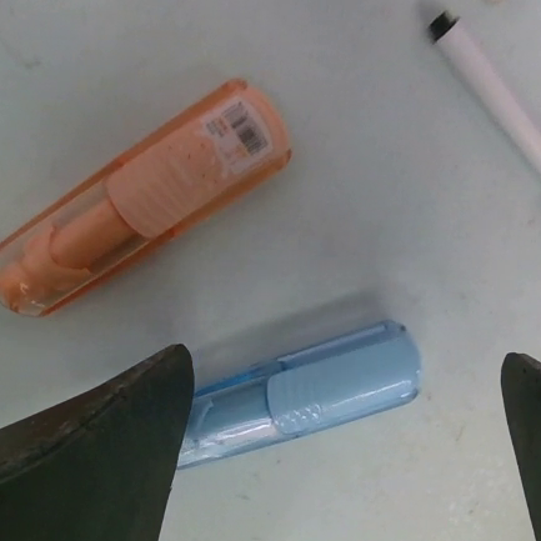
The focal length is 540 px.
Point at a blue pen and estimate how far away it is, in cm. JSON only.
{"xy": [349, 377], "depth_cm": 16.1}
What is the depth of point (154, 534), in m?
0.123
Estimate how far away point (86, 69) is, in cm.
14.0
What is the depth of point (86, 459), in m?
0.091
